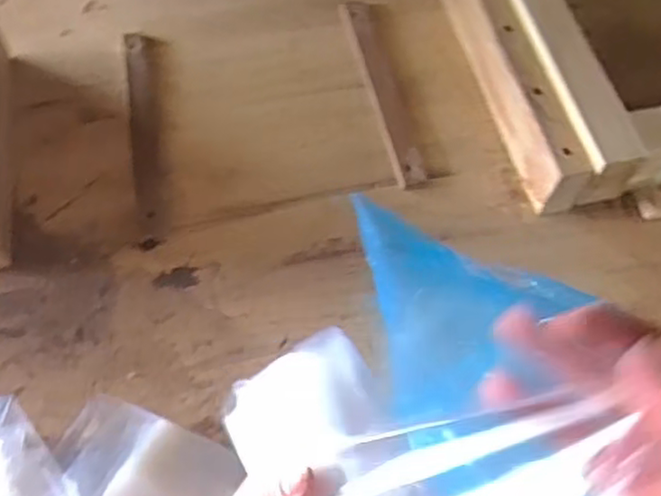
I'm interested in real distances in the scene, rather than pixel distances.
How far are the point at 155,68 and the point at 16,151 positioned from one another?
0.516ft

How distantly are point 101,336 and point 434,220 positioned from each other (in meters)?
0.301

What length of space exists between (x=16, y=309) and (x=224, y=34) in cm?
35.5

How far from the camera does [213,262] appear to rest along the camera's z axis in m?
0.585

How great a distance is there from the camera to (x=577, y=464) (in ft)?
0.819

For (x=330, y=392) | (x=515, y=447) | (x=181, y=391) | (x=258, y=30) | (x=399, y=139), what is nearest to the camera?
(x=515, y=447)

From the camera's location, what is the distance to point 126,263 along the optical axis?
57.9 centimetres

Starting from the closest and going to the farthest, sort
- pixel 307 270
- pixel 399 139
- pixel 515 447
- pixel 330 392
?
1. pixel 515 447
2. pixel 330 392
3. pixel 307 270
4. pixel 399 139

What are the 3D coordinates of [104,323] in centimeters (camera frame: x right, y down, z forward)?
(-18.6, 6.2, 55.3)

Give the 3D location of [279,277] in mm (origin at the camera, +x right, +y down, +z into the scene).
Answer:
(-44, 25, 579)

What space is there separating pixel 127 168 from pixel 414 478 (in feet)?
1.433

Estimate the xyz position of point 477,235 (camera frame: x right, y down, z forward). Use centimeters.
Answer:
(13.2, -1.1, 60.0)

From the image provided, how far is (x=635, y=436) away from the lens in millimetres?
233

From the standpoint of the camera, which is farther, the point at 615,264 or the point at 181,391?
the point at 615,264

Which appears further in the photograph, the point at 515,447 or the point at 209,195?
the point at 209,195

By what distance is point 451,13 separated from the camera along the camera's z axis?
28.44 inches

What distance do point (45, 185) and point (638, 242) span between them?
1.785 ft

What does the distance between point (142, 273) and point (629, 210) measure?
1.455 ft

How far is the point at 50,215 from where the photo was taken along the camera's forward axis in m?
0.599

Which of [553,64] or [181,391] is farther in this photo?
[553,64]

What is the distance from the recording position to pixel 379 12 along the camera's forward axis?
0.731 metres

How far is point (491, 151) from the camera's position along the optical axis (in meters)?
0.650

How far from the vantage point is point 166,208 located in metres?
0.603
